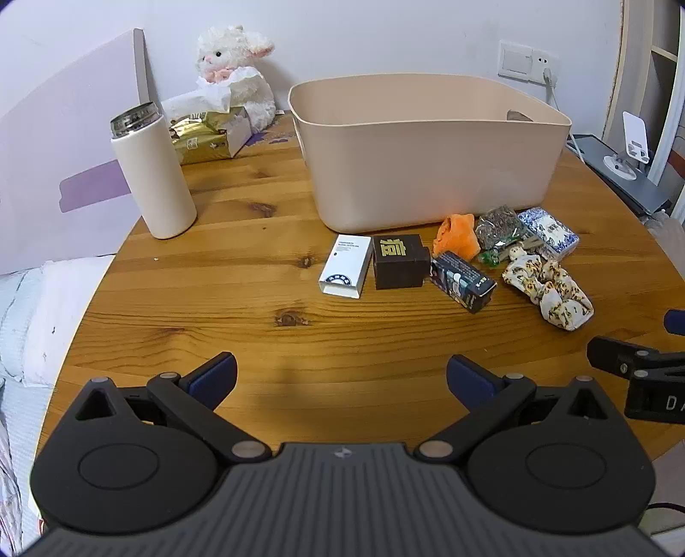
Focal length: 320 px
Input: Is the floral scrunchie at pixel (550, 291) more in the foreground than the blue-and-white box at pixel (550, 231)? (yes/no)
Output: yes
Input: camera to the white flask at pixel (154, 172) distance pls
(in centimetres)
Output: 27.9 centimetres
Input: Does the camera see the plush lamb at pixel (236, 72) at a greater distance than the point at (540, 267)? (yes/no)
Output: yes
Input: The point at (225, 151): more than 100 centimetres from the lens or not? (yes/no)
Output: no
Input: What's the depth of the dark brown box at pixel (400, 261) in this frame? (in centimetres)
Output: 24.2 centimetres
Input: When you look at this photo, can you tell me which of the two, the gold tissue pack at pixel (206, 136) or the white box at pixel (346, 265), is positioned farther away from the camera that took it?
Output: the gold tissue pack
